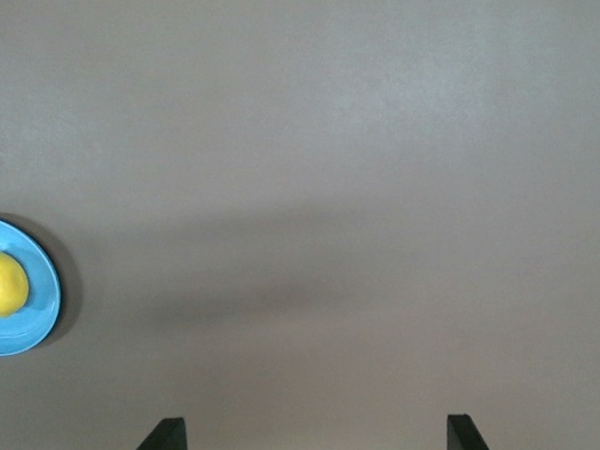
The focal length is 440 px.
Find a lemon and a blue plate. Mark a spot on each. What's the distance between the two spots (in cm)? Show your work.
Lemon: at (2, 276), depth ≈ 55.8 cm
Blue plate: at (20, 332), depth ≈ 62.0 cm
Difference across the image ≈ 8.5 cm
Depth difference = 62.0 - 55.8 = 6.2 cm
Total distance = √(difference across the image² + depth difference²) = √(8.5² + 6.2²) = 10.5 cm
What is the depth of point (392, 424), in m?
0.667
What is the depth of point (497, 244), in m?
0.593
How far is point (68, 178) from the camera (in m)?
0.573
